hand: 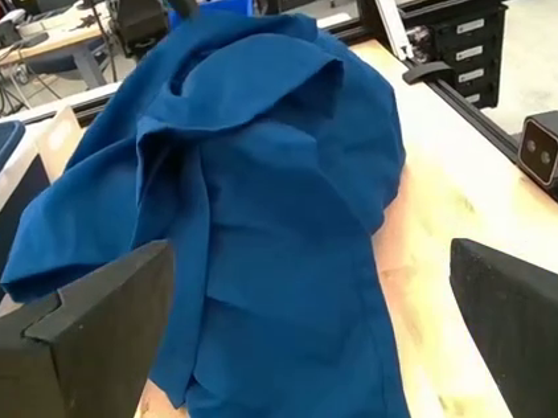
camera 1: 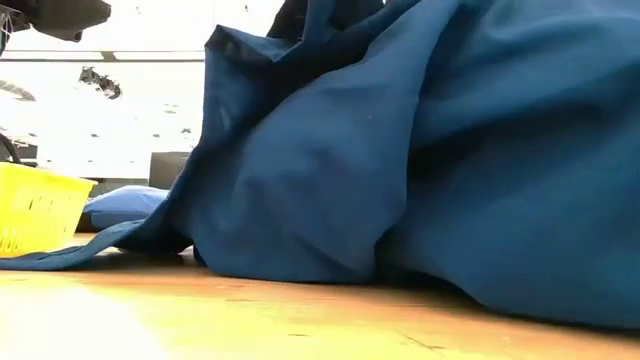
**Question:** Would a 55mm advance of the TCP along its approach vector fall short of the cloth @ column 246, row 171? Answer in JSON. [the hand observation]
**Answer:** {"value": true}

